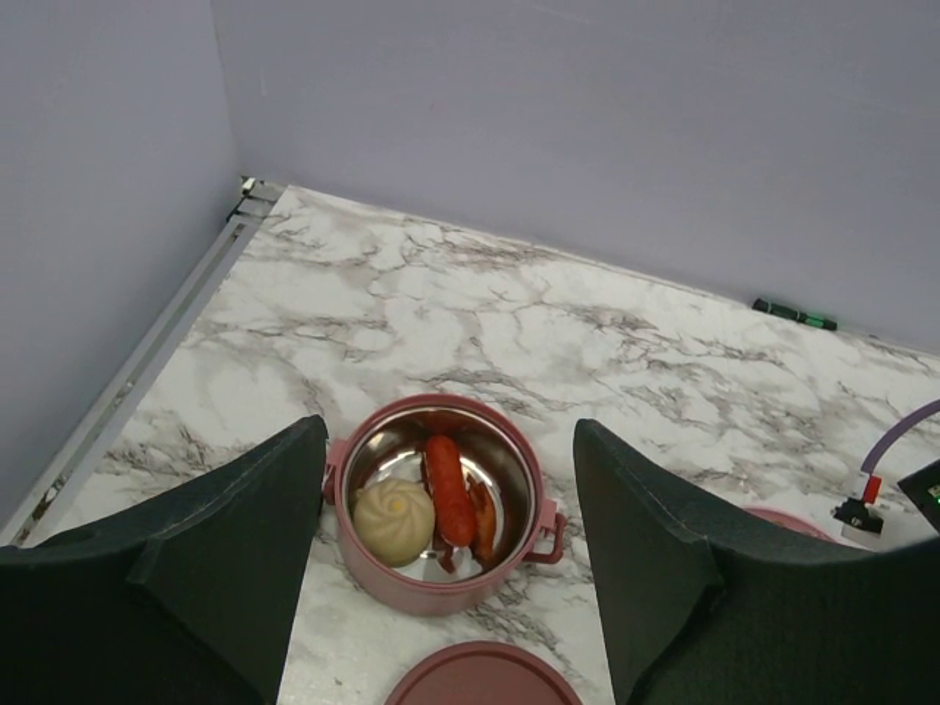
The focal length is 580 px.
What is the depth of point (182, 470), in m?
0.43
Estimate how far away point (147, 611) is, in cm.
6.8
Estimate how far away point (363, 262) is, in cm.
60.2
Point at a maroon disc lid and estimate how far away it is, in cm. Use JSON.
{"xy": [475, 671], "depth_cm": 38.0}
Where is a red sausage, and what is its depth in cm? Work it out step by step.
Pixel: (456, 510)
Endpoints: (440, 434), (461, 547)
Apparent size = sqrt((461 - 440)^2 + (547 - 434)^2) = 115 px
Physical size ≈ 8.8 cm
Depth = focal length * physical size / apparent size = 580 * 8.8 / 115 = 44.4 cm
